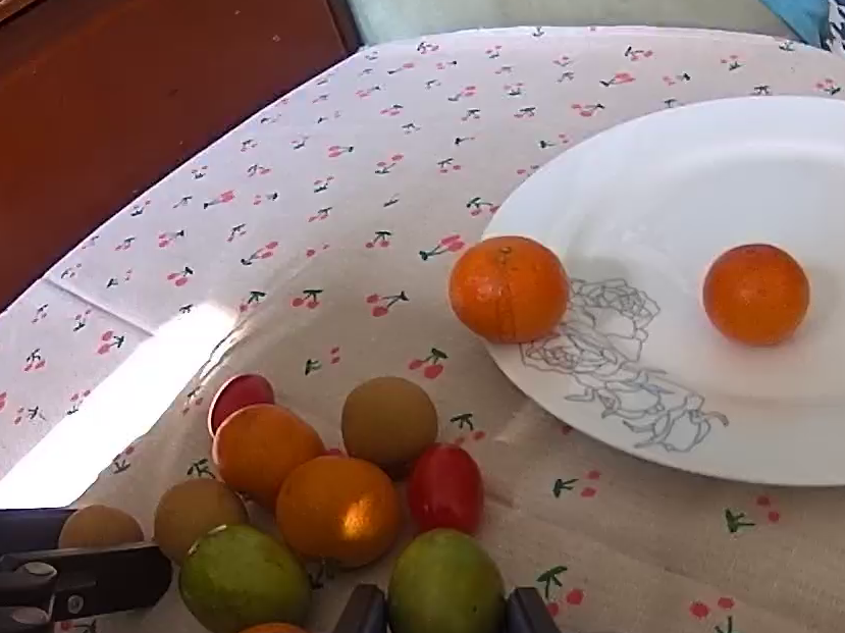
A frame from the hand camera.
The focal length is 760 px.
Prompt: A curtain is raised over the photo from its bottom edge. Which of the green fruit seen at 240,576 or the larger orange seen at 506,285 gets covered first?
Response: the green fruit

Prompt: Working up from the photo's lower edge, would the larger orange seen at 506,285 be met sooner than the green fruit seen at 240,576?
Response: no

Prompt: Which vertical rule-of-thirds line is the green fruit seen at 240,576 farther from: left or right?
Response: right

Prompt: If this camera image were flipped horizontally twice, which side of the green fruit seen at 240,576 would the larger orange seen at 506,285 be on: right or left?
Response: right

